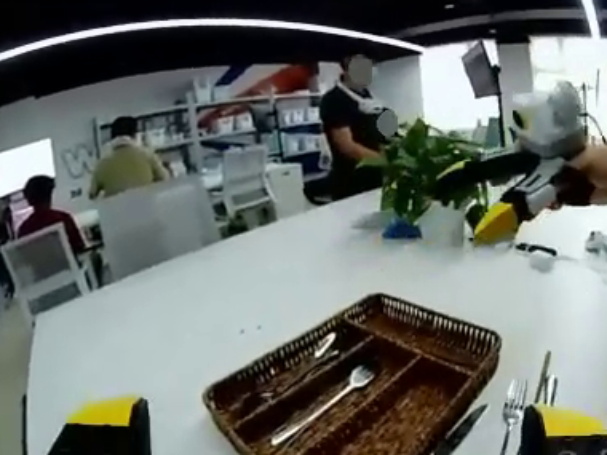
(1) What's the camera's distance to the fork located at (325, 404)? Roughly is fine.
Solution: Looks like 16 in.
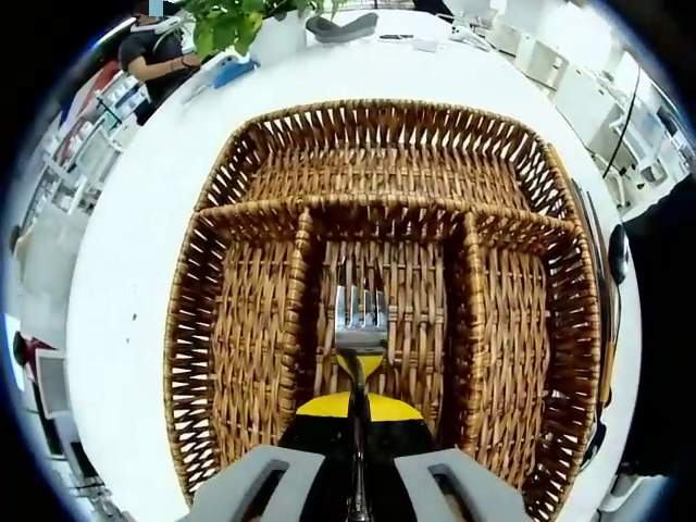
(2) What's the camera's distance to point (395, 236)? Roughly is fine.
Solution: Looks like 5 in.
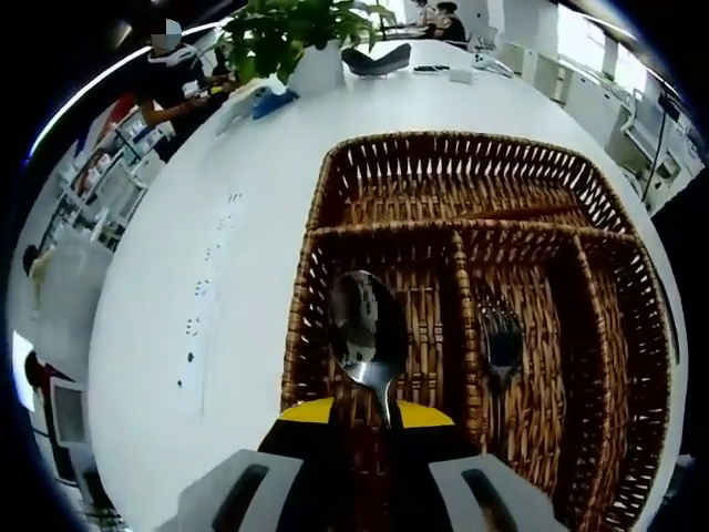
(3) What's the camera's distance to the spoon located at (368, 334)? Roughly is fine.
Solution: Looks like 4 in.
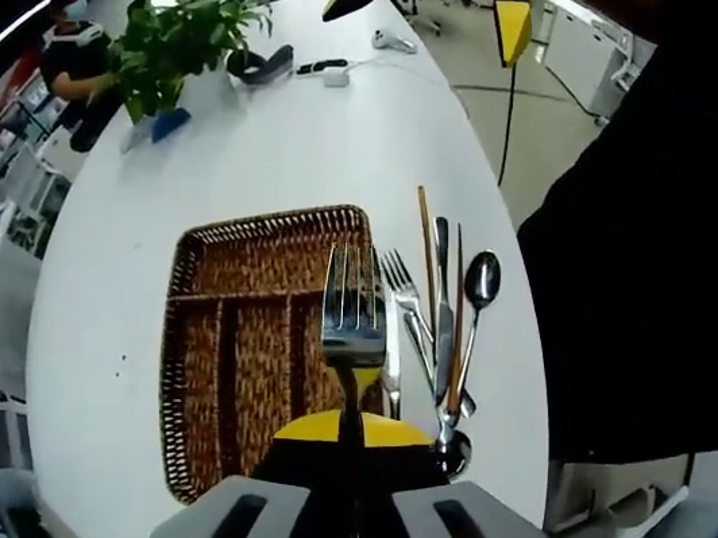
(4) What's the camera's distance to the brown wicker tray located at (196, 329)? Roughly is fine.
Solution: Looks like 13 in.
